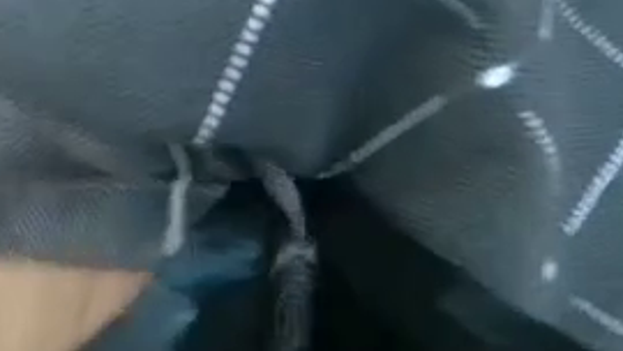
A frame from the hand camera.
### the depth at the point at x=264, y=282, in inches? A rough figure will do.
3 inches

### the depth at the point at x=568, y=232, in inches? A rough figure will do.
4 inches

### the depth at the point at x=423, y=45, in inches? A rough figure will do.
4 inches

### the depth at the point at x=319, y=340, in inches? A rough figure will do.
4 inches

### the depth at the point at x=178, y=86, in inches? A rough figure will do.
4 inches

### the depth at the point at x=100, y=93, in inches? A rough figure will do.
4 inches

